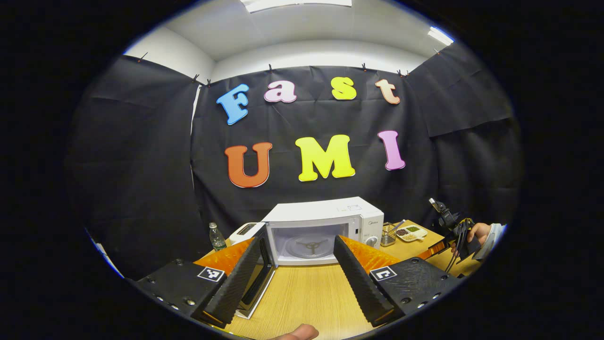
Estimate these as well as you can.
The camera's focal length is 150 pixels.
Now determine: the spot at [191, 169] or the spot at [398, 242], which is farther from the camera?
spot at [191, 169]
Give an estimate of the distance between the spot at [327, 91] and the spot at [340, 130]. Use centimeters. Digits only.
33.9
I'd like the distance from the camera to the spot at [422, 170]. Use centimeters. Digits only.
78.2
Estimate the true distance between the spot at [398, 242] and the spot at [255, 165]. Use centimeters. Digits only.
89.9
Estimate, in the real 3D scene, the distance from the spot at [422, 170] to the spot at [358, 170]. Use centimeters. Digits only.
49.9
